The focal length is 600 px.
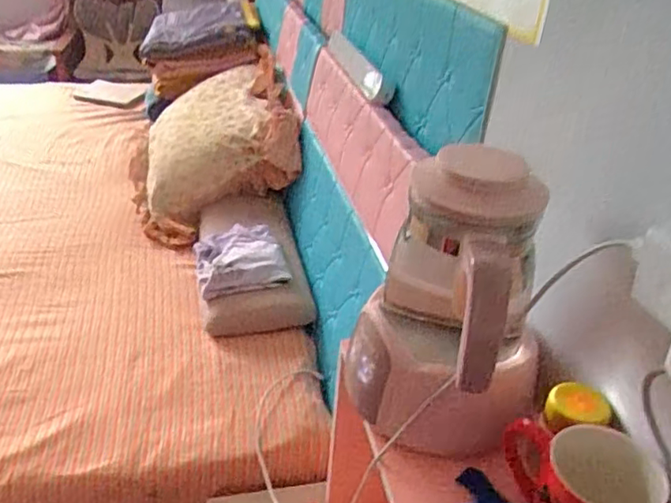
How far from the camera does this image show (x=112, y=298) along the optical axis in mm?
1227

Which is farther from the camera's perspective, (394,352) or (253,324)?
(253,324)

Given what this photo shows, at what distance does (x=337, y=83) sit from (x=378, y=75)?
0.590 feet

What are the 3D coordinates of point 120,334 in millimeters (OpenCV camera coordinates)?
(-402, 156, 1118)

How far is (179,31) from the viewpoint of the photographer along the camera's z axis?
2.079m

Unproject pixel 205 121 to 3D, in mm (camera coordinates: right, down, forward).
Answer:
(-345, -347, 1589)

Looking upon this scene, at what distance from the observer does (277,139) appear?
136.5 centimetres

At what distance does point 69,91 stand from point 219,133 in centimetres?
130.3

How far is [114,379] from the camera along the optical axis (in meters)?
1.028

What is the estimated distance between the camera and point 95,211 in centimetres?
158.4

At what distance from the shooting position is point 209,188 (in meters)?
1.487

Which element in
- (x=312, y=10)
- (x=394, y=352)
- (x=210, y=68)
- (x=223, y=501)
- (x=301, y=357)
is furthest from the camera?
(x=210, y=68)

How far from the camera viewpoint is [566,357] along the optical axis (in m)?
0.563

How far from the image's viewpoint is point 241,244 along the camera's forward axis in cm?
121.6

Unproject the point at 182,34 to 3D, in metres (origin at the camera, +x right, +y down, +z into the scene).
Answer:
(-0.526, -0.748, 2.057)

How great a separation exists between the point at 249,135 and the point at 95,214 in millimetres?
489

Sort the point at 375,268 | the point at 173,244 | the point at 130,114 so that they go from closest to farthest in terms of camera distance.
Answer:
the point at 375,268 → the point at 173,244 → the point at 130,114

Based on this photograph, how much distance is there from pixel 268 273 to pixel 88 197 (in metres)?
0.782

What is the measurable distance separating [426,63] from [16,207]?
1199 millimetres

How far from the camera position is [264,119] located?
1.421 metres

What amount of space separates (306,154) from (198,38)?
0.902 meters

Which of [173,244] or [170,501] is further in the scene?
[173,244]

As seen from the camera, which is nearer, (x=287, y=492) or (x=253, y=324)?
(x=287, y=492)
